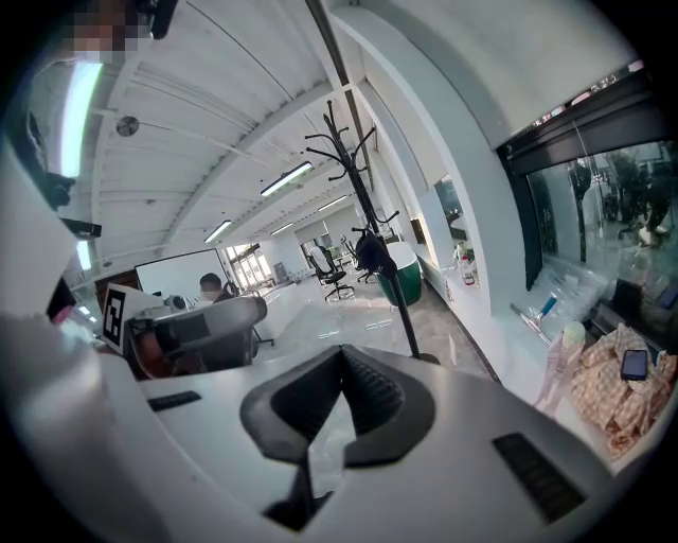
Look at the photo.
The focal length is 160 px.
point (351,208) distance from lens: 4.4 metres.
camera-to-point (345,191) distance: 4.3 metres.
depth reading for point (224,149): 1.7 metres.
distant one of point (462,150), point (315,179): Point (315,179).
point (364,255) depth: 0.8 metres.
